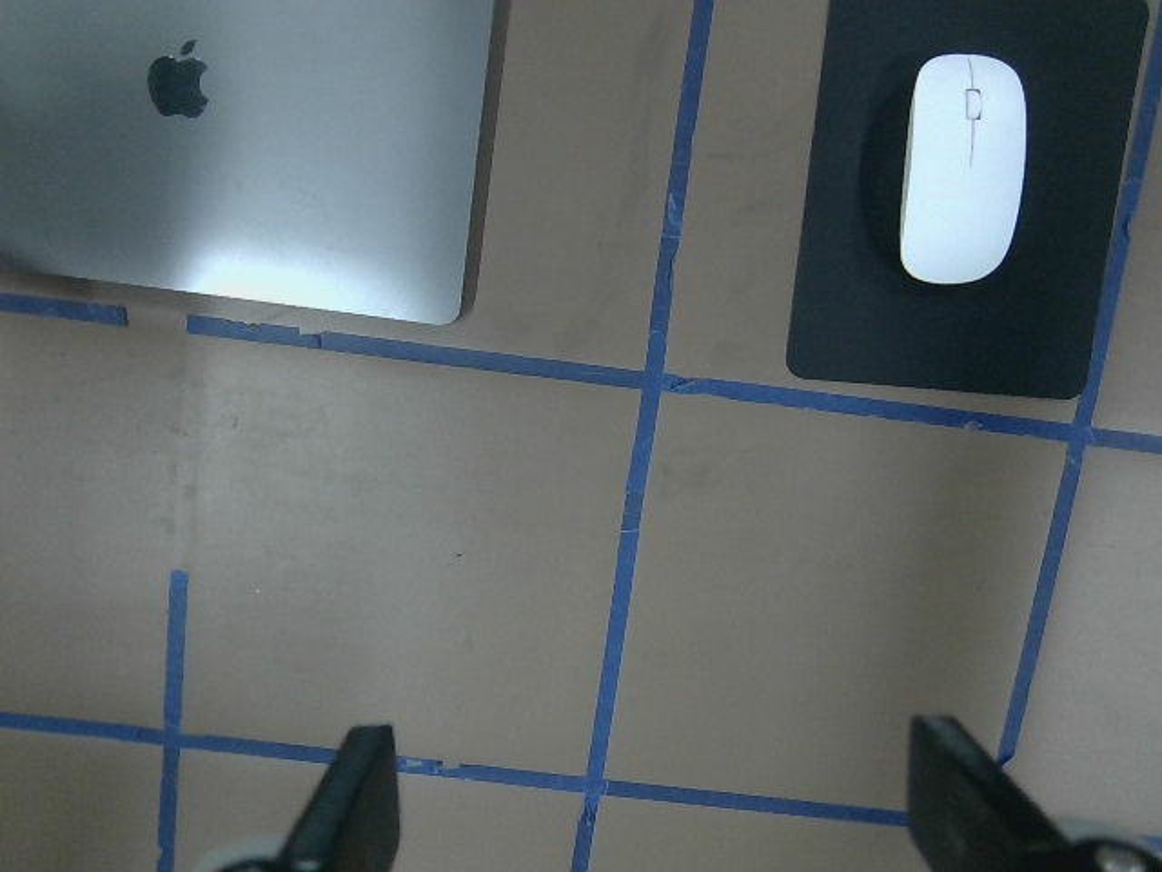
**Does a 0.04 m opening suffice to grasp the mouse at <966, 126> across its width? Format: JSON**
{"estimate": false}

